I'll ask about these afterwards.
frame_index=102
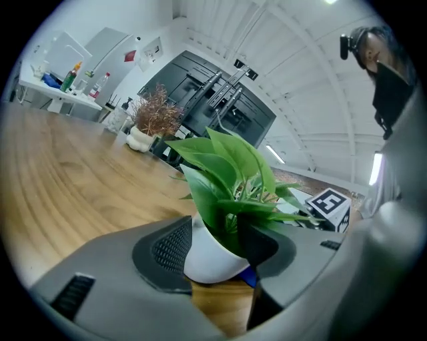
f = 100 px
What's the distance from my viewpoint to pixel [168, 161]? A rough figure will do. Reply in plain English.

Seen from the camera, pixel [168, 161] lies at a depth of 1.71 metres.

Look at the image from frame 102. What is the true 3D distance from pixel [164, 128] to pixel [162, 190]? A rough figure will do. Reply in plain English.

The 3D distance between pixel [164, 128] and pixel [162, 190] comes to 0.27 metres.

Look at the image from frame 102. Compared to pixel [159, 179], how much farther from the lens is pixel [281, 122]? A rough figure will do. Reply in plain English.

The distance from the camera to pixel [281, 122] minus the distance to pixel [159, 179] comes out to 1.92 metres.

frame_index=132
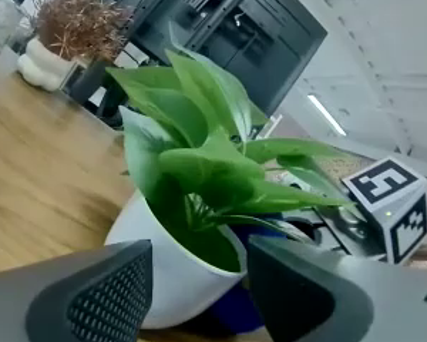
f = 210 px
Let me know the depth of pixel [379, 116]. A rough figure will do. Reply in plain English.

The depth at pixel [379, 116] is 3.12 metres.

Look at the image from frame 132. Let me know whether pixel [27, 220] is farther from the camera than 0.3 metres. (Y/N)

N

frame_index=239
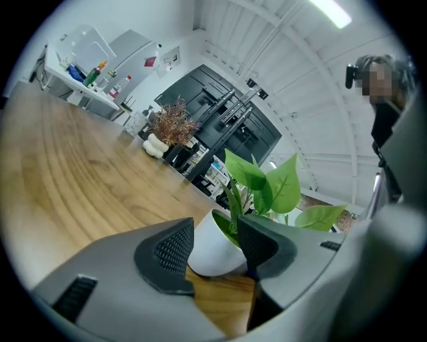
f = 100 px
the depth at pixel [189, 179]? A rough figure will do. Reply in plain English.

The depth at pixel [189, 179] is 0.75 metres.

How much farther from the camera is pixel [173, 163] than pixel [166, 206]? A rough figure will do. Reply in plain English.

In this image, pixel [173, 163] is behind pixel [166, 206] by roughly 1.56 metres.

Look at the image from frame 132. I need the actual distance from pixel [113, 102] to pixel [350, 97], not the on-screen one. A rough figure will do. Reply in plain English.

Between pixel [113, 102] and pixel [350, 97], the distance is 3.70 metres.

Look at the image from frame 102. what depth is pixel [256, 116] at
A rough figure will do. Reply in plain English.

The camera sees pixel [256, 116] at a depth of 0.87 metres.

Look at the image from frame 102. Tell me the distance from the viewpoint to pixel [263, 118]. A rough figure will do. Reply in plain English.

Relative to the camera, pixel [263, 118] sits at a depth of 0.89 metres.

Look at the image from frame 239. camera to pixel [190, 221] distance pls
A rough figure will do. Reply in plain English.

The picture puts pixel [190, 221] at a depth of 0.09 metres.

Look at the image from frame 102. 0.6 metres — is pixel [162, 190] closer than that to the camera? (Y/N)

Y

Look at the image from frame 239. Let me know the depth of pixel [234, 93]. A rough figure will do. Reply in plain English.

Pixel [234, 93] has a depth from the camera of 0.87 metres.

